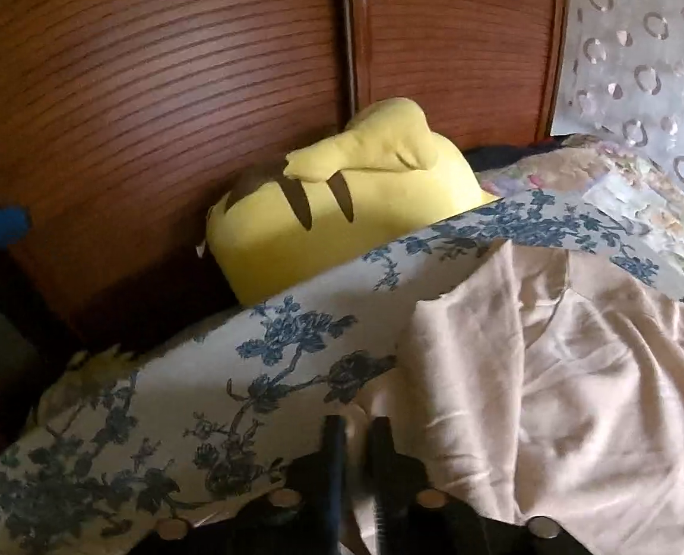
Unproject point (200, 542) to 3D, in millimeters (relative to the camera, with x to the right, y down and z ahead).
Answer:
(-32, 55, 59)

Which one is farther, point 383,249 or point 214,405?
point 383,249

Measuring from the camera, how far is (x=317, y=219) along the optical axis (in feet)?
1.446

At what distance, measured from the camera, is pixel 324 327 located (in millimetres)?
198

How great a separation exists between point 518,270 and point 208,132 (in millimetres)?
505

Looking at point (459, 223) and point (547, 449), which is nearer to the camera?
point (547, 449)

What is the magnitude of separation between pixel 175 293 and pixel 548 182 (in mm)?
820

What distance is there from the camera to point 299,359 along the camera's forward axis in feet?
0.605

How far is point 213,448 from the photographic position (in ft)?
0.497

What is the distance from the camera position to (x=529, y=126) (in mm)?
948

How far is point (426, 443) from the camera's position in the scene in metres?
0.131

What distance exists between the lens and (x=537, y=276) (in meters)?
0.214

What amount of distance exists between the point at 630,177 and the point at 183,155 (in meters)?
1.161

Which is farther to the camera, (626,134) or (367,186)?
(626,134)

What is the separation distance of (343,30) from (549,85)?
0.715 m

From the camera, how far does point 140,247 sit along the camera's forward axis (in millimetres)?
561

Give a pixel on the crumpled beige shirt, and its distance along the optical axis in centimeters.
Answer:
(625, 406), 14.3 centimeters

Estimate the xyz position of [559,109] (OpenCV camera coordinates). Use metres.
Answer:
(1.175, -0.991, 1.641)
